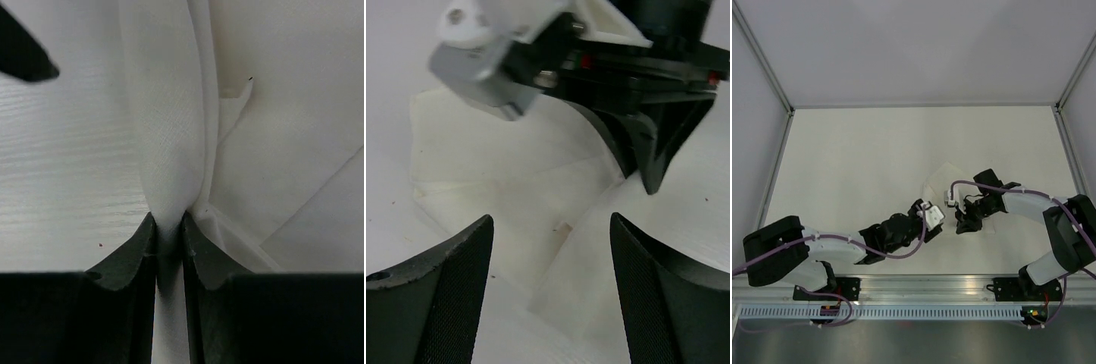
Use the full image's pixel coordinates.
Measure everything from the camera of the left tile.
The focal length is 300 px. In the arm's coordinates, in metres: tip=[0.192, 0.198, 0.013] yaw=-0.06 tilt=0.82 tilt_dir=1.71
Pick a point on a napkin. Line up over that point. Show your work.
Napkin: pixel (167, 114)
Spot straight below the gripper: (169, 224)
Gap right in the image ≈ 0.002 m
Gap up in the image ≈ 0.052 m
Image right, in the arm's axes = (cos(yaw), sin(yaw)) = (cos(-0.06), sin(-0.06)) = (0.998, -0.060)
Image up, in the arm's axes = (-sin(yaw), cos(yaw)) = (0.060, 0.998)
Move = gap right · image right + gap up · image up = 0.002 · (0.998, -0.060) + 0.052 · (0.060, 0.998) = (0.005, 0.052) m
Goal = tip + move = (0.192, 0.198) + (0.005, 0.052) = (0.197, 0.250) m
Length of the move = √(0.005² + 0.052²) = 0.052 m
Lined up before the move (within 0.02 m)? 0.052 ≥ 0.02, so no
